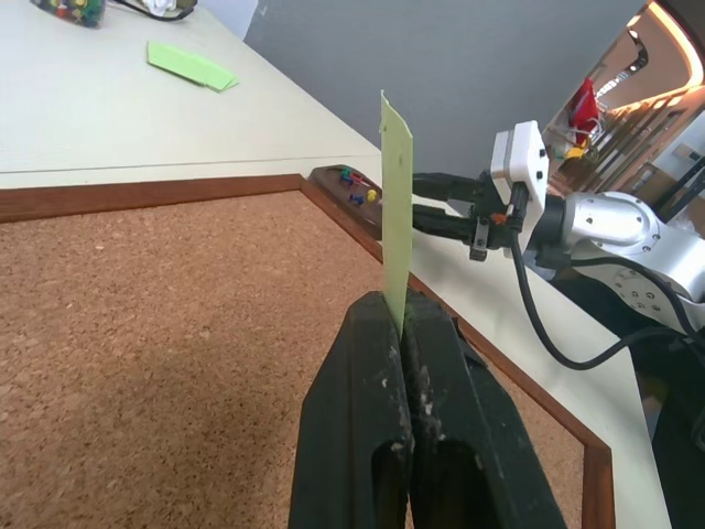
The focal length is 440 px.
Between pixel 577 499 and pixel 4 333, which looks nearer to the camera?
pixel 4 333

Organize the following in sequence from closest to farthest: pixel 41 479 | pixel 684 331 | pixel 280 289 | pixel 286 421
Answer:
pixel 41 479
pixel 286 421
pixel 280 289
pixel 684 331

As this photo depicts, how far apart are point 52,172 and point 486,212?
27.6 cm

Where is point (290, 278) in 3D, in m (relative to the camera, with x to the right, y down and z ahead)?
(-0.034, 0.005, 0.236)

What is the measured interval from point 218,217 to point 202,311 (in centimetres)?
7.8

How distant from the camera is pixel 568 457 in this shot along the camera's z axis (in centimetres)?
25.6

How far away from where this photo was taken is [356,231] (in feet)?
1.049

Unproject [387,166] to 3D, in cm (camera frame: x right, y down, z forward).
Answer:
(0.6, -2.0, 8.4)

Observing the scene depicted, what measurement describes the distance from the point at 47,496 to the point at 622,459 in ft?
1.134

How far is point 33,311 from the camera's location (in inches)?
5.63

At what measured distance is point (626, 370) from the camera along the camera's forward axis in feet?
1.487

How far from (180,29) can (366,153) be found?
291mm

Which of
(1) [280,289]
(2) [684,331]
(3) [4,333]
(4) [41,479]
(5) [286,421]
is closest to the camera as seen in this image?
(4) [41,479]

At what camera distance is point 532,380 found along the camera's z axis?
293 millimetres

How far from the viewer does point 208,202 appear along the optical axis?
0.250m

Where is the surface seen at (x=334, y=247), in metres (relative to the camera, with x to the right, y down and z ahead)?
(-0.013, -0.014, 0.289)

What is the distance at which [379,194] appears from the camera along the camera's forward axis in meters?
0.418

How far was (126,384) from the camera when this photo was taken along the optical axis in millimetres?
141

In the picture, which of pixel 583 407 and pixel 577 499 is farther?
pixel 583 407

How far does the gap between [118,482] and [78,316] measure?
6.2 centimetres

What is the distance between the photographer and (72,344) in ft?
0.465

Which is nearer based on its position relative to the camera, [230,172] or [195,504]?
[195,504]

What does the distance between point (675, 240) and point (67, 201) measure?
0.394 metres
